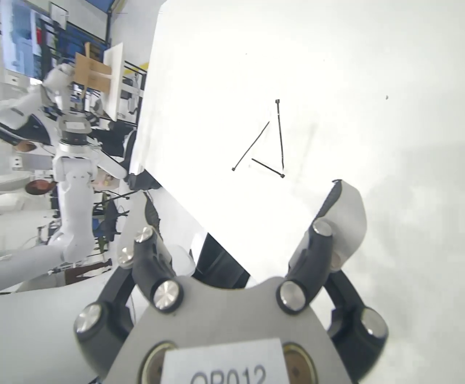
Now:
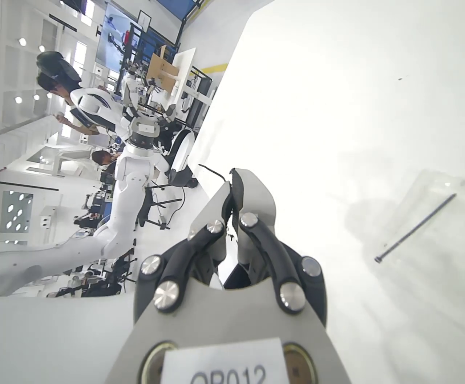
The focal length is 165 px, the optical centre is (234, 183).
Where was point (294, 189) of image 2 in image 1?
[207, 150]
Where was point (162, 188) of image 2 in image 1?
[127, 197]
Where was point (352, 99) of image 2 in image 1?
[227, 75]
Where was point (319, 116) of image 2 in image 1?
[213, 91]
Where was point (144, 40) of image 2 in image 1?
[65, 38]
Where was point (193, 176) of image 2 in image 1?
[153, 178]
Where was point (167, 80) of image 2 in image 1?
[101, 80]
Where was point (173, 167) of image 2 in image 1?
[130, 171]
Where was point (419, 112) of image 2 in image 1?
[256, 77]
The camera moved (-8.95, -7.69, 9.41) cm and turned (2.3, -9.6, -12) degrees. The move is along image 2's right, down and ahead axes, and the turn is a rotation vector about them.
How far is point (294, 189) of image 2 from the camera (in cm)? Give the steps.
Match in image 1: (207, 150)
Lens distortion: small
Corrected for the turn = (207, 150) rotated by (-2.3, 9.6, 12) degrees = (241, 155)
Shift in x = 241 - 294 = -53 px
Pixels from centre = 241 - 234 = 7 px
Depth = (focal length * move right - pixels from centre * move ahead) / shift = (165 * (-8.95) - 7 * 9.41) / (-53) = (-1476.75 - 65.87) / (-53) = -1542.62 / (-53) = 29.1 cm
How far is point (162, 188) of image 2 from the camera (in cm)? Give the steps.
Match in image 1: (127, 197)
Lens distortion: small
Corrected for the turn = (127, 197) rotated by (-2.3, 9.6, 12) degrees = (161, 184)
Shift in y = 184 - 188 = -4 px, too small to triangulate
Estimated depth ≈ 313.1 cm
